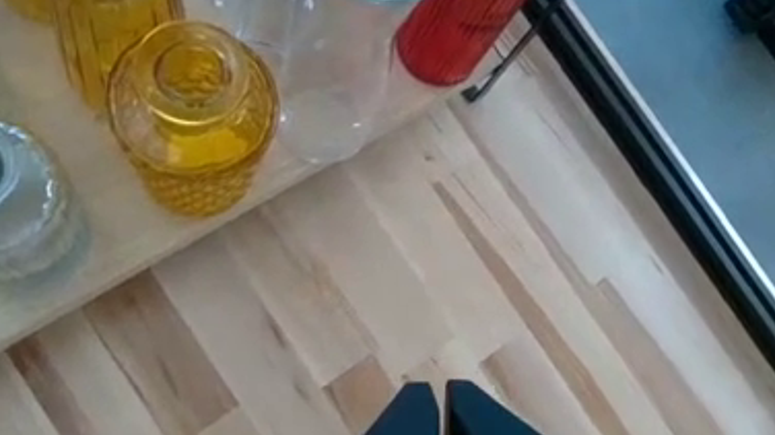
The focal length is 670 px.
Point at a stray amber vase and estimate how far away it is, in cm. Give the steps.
Position in the image: (194, 106)
Edge pixels: (130, 155), (268, 73)
Span in pixels = √((268 - 130)² + (155 - 73)²) = 161 px
True span ≈ 6.9 cm
Distance = focal length × true span / span in pixels = 670 × 6.9 / 161 = 28.7 cm
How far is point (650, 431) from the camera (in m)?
0.446
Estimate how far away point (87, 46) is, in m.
0.290
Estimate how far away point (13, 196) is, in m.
0.252
